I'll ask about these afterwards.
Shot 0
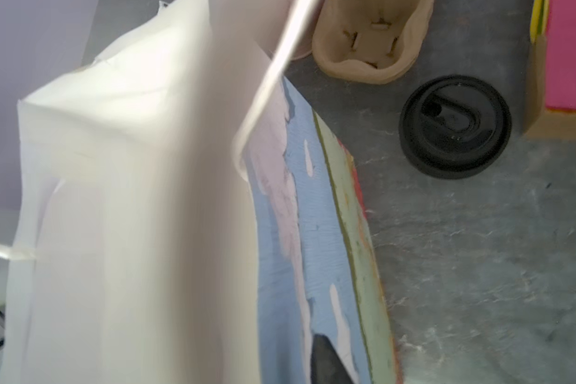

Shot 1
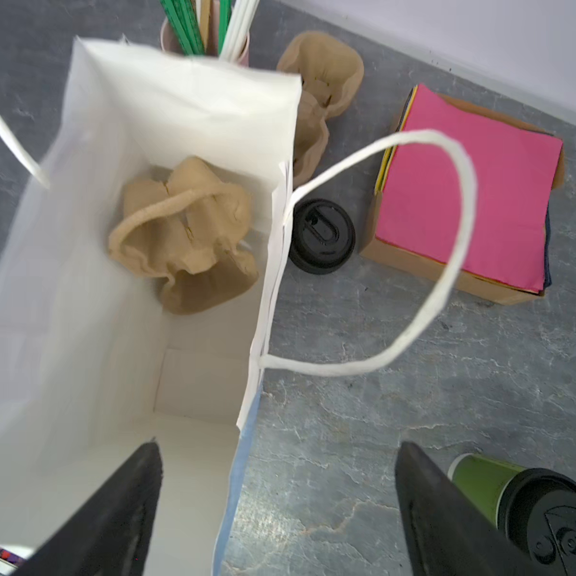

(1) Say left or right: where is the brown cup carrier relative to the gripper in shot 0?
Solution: Right
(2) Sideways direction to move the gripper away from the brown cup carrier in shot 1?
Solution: Right
